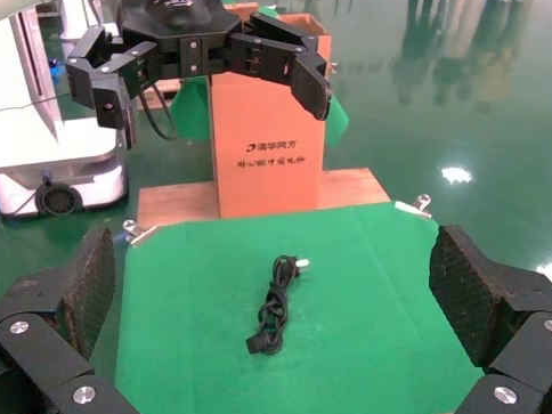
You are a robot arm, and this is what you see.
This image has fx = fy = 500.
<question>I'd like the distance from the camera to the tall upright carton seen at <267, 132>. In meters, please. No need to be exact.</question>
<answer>Approximately 1.7m.</answer>
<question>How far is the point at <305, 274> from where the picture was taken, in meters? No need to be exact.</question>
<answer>It's roughly 0.8m from the lens.</answer>
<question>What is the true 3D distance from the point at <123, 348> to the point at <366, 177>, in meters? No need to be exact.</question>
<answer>They're about 1.7m apart.</answer>
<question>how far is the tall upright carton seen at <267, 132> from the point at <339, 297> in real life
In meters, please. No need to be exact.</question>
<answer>Around 1.0m, point to point.</answer>
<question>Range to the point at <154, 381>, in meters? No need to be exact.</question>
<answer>Around 0.6m.</answer>
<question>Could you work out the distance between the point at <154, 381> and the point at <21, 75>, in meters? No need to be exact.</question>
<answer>About 1.6m, straight-line.</answer>
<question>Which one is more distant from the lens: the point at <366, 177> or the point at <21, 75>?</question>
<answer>The point at <366, 177> sits farther back.</answer>
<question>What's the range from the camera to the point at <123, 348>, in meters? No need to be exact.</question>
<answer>The depth is 0.7m.</answer>
